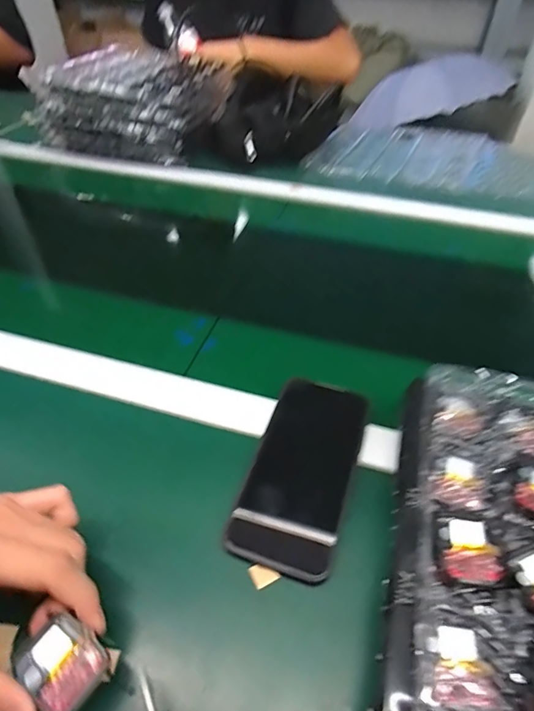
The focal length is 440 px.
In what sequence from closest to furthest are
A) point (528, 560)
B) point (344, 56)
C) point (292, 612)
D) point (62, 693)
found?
1. point (62, 693)
2. point (528, 560)
3. point (292, 612)
4. point (344, 56)

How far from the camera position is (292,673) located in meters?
0.269

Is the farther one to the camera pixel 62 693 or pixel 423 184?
pixel 423 184

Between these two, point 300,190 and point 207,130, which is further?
point 207,130

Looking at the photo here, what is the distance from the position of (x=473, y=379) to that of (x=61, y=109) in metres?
0.779

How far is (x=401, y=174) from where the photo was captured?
2.362 feet

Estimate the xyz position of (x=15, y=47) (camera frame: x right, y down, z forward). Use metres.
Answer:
(-0.659, -0.808, 1.149)

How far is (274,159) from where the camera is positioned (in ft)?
2.502

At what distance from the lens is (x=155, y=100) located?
710 mm

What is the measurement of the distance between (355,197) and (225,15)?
0.652m

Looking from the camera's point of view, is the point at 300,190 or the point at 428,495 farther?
the point at 300,190

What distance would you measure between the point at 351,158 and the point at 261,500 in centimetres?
69.3

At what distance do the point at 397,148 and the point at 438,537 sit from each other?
76.9 cm

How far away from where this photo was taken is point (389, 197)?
694 millimetres

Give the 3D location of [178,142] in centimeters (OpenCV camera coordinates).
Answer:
(-15.1, -36.2, 74.6)

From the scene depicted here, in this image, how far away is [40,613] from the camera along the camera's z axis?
0.812 feet

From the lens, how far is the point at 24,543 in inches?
9.07

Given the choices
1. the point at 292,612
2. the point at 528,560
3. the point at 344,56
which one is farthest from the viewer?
the point at 344,56

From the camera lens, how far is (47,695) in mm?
226

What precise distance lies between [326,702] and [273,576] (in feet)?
0.242

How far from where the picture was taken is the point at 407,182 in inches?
27.69

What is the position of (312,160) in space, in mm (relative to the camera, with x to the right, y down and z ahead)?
(82, -352, 788)

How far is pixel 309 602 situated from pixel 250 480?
0.296ft
